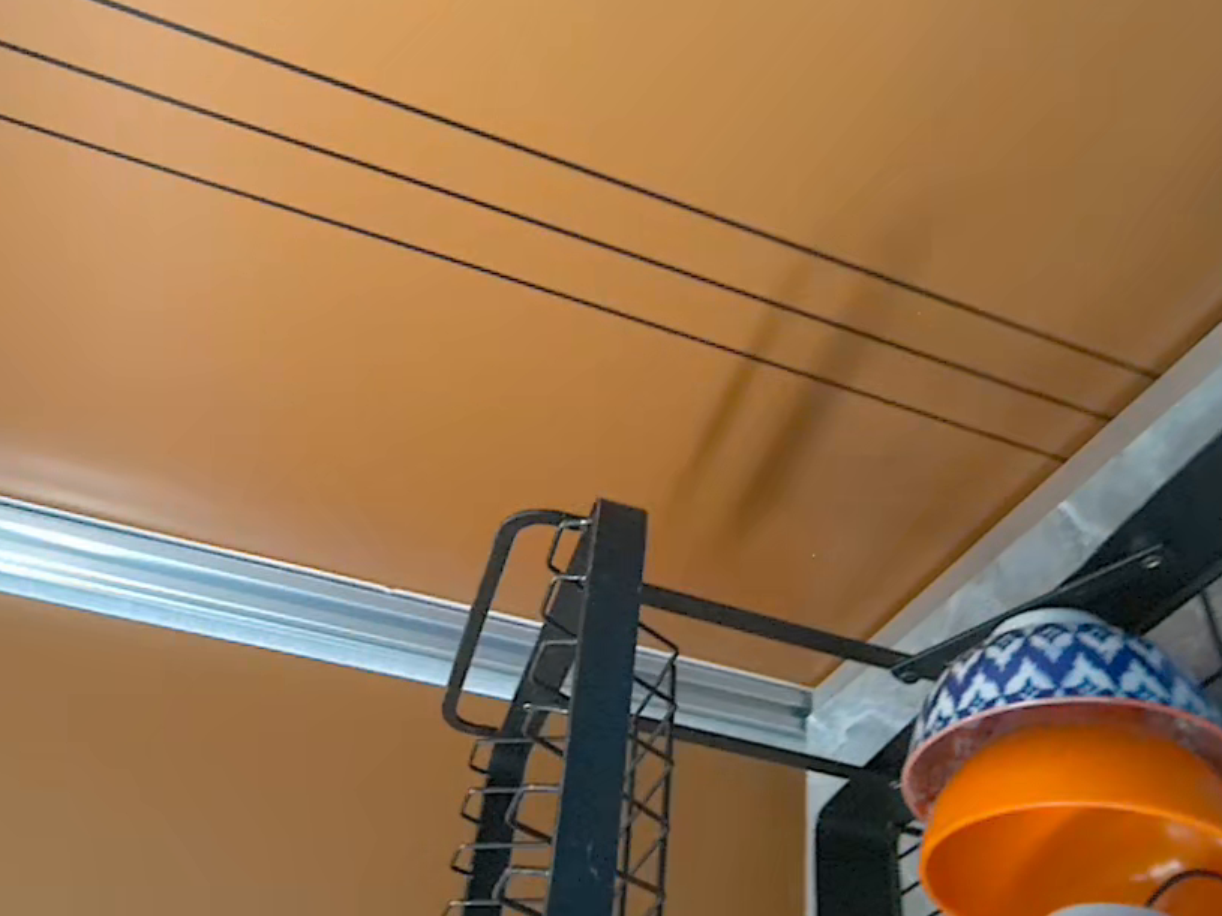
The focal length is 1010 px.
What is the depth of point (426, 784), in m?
0.701
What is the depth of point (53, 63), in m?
0.405
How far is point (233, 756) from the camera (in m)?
0.667
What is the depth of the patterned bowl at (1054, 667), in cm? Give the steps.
True size ≈ 9.1 cm
Edge pixels: (916, 723), (1199, 688)
Apparent size = √((1199 − 916)² + (723 − 688)²) = 285 px
Distance = focal length × true size / apparent size = 1010 × 9.1 / 285 = 32.2 cm
